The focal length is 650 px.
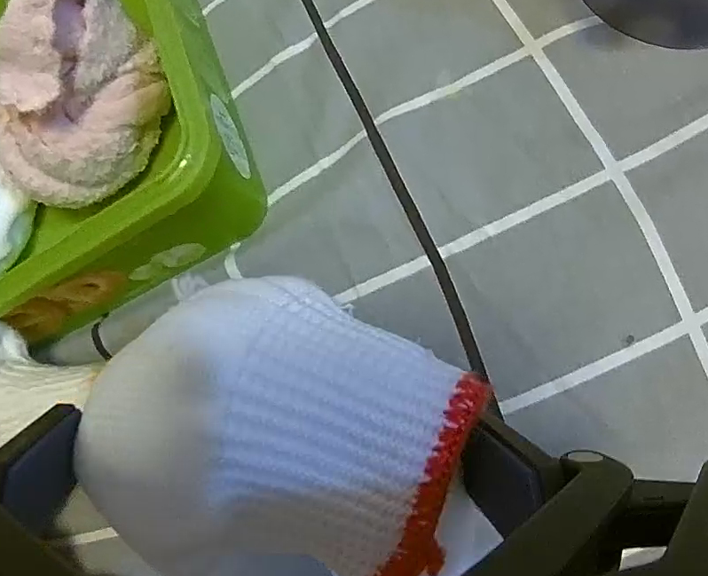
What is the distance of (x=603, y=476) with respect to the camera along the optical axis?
0.09m

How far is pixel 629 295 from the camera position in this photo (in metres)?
0.20

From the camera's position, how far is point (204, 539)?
4.48 inches

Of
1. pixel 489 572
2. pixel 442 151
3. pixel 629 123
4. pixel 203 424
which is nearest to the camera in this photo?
pixel 489 572

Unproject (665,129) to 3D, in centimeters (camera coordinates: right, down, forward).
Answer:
(11.0, -5.3, 20.7)

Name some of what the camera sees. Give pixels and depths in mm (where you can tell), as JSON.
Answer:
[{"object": "cloth", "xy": [617, 224], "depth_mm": 208}, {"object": "green bin", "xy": [225, 143]}, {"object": "white glove", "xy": [262, 429], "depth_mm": 109}]

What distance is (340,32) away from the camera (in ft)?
0.87

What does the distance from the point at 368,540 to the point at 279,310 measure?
4.5 cm

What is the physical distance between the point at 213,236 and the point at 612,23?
0.17 metres

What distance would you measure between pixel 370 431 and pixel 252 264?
5.98 inches

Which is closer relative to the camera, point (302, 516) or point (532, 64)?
point (302, 516)

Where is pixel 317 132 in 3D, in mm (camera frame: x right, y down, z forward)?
(-14, -61, 257)

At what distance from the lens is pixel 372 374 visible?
0.12 meters

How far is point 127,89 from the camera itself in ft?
0.81

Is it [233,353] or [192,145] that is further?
[192,145]

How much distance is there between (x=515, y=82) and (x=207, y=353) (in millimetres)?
171

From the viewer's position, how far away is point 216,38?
0.953ft

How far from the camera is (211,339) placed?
4.43 inches
